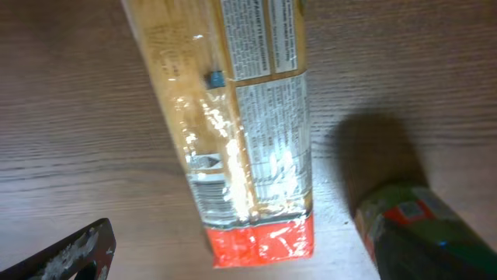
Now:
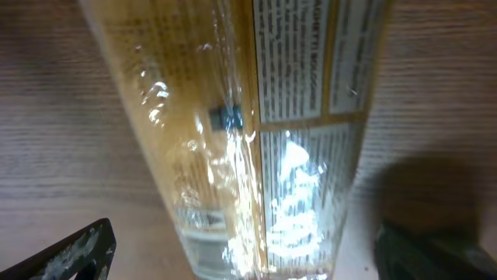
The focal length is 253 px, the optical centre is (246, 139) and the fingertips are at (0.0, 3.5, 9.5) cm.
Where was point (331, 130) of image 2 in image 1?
[280, 83]
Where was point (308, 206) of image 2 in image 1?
[276, 142]
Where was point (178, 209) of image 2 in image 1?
[187, 157]
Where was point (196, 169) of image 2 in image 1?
[198, 120]
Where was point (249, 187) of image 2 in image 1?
[234, 129]
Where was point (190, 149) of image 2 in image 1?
[193, 105]
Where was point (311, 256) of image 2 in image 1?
[288, 191]
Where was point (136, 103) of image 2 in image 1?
[159, 76]
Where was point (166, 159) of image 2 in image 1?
[178, 114]
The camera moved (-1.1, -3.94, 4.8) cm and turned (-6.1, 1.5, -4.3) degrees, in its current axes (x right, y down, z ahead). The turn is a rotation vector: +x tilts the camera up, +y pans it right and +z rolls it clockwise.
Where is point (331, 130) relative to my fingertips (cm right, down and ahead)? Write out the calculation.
Match in image 1: (280, 83)
Lens distortion: small
Without the rotation = (280, 83) rotated by (6.1, -1.5, 4.3) degrees = (279, 57)
Disparity in y = 57 - 130 = -73 px
Pixels from centre = 57 - 139 = -82 px
Depth = (focal length · move down - pixels from centre · move ahead) / disparity = (253 · (-3.94) - (-82) · 4.8) / (-73) = (-996.82 - (-393.6)) / (-73) = -603.22 / (-73) = 8.3 cm
Right of the camera = (x - centre x) · depth / focal length = (331 - 246) · 8.3 / 253 = 2.8 cm
Down from the camera = (y - centre y) · depth / focal length = (130 - 139) · 8.3 / 253 = -0.3 cm
From the fingertips = (right, down, depth) - fingertips = (2.8, -0.3, 8.3) - (0.0, 3.5, 9.5) = (2.8, -3.8, -1.2) cm
Between the fingers? no
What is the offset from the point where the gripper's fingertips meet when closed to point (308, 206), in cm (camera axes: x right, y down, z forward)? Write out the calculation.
Match in image 1: (276, 142)
Lens distortion: small
Without the rotation = (276, 142) rotated by (6.1, -1.5, 4.3) degrees = (270, 117)
Disparity in y = 117 - 206 = -89 px
Pixels from centre = 117 - 139 = -22 px
Depth = (focal length · move down - pixels from centre · move ahead) / disparity = (253 · (-3.94) - (-22) · 4.8) / (-89) = (-996.82 - (-105.6)) / (-89) = -891.22 / (-89) = 10.0 cm
Right of the camera = (x - centre x) · depth / focal length = (308 - 246) · 10.0 / 253 = 2.5 cm
Down from the camera = (y - centre y) · depth / focal length = (206 - 139) · 10.0 / 253 = 2.6 cm
From the fingertips = (right, down, depth) - fingertips = (2.5, 2.6, 10.0) - (0.0, 3.5, 9.5) = (2.5, -0.9, 0.5) cm
Between the fingers? maybe
